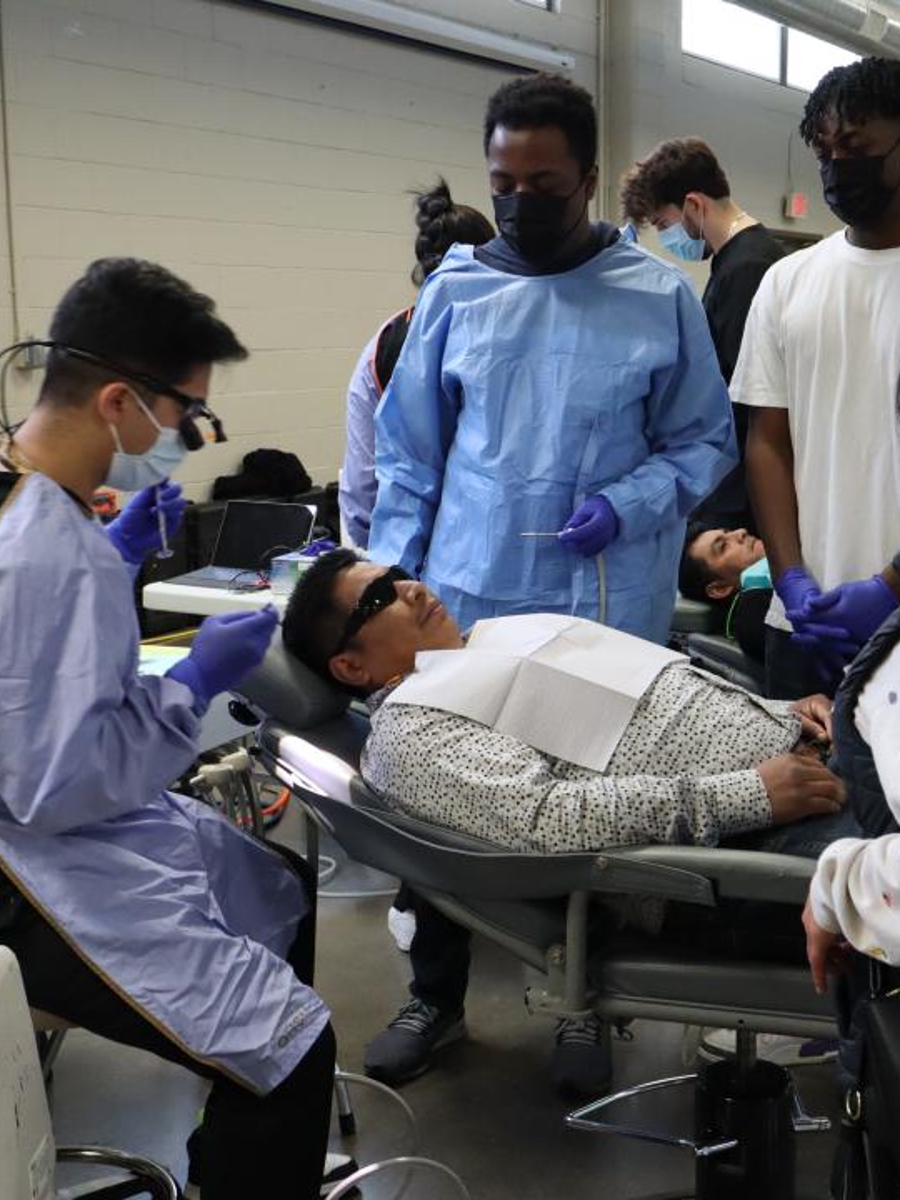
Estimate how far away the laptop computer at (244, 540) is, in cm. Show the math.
Endpoints: (153, 578), (315, 508)
Actual span: about 43.5 cm
Span in the image = sqrt((315 - 153)^2 + (578 - 508)^2) = 176 px
Focal length: about 1510 px
Distance from the camera = focal length * actual span / span in the image = 1510 * 43.5 / 176 = 373.2 cm
